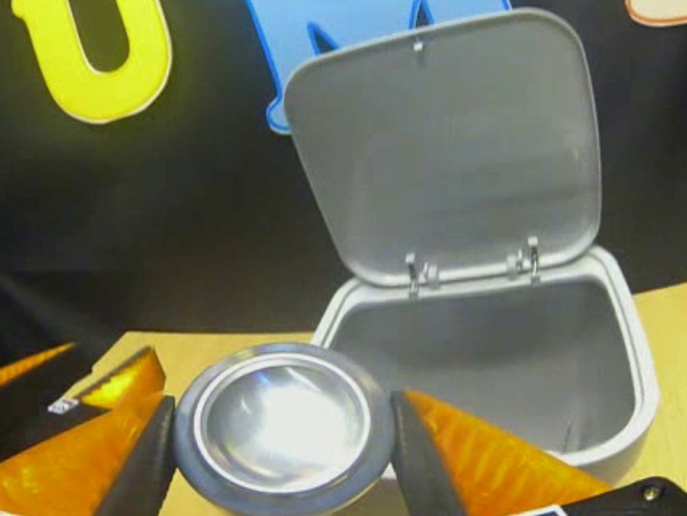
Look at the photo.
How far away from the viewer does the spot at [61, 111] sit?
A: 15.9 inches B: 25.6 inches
B: 25.6 inches
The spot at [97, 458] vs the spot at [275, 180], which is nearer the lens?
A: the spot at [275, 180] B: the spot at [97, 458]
B: the spot at [97, 458]
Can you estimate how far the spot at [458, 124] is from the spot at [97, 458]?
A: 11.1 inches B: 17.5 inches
A: 11.1 inches
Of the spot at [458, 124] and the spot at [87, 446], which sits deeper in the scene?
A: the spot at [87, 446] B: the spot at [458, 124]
B: the spot at [458, 124]
